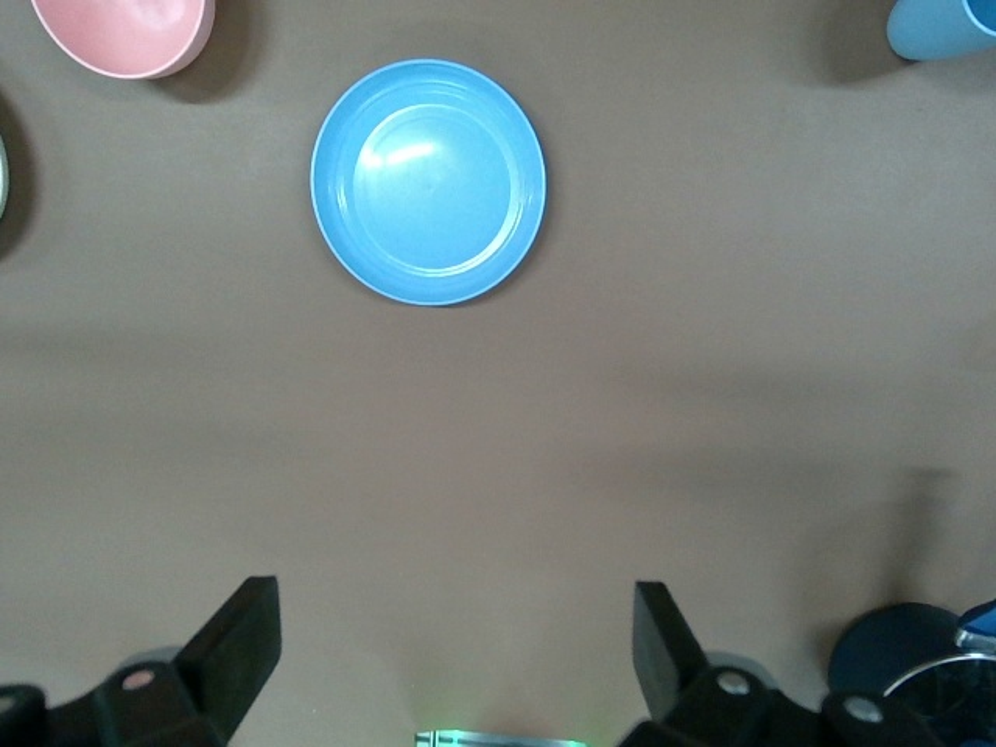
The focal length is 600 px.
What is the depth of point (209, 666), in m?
0.114
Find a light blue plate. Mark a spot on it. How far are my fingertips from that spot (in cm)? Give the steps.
Where the fingertips would meet: at (462, 595), depth ≈ 16.4 cm
Light blue plate: at (428, 179), depth ≈ 51.8 cm
Forward = object depth - fingertip depth = 51.8 - 16.4 = 35.4 cm
Right of the fingertips ≈ -5.2 cm
Down from the fingertips ≈ -22.9 cm
Straight-line distance = √(forward² + right² + down²) = √(35.4² + (-5.2)² + (-22.9)²) = 42.5 cm
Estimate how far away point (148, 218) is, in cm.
54.1
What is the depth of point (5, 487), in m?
0.612
